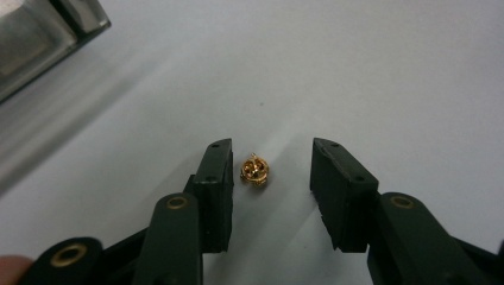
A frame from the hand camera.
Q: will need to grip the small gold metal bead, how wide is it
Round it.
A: 1 cm
